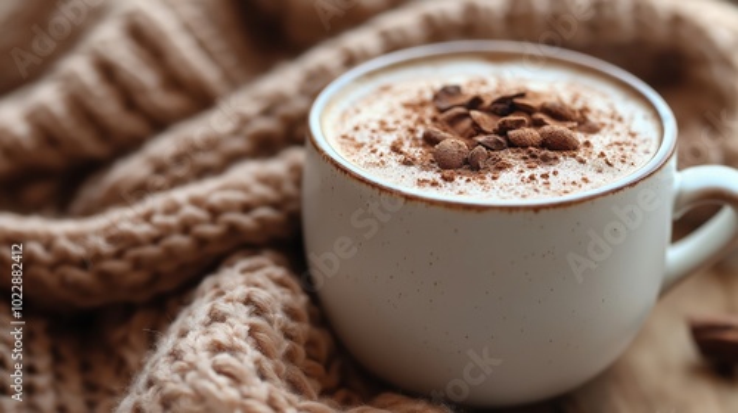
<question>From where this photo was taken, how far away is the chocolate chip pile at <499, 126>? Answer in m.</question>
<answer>0.313</answer>
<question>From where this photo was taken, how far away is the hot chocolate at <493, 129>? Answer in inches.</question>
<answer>12.4</answer>
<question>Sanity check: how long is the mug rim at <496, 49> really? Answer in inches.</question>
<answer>3.6</answer>
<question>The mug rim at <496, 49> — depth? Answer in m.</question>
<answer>0.351</answer>
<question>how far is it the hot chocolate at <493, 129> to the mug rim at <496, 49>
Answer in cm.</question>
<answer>4.3</answer>
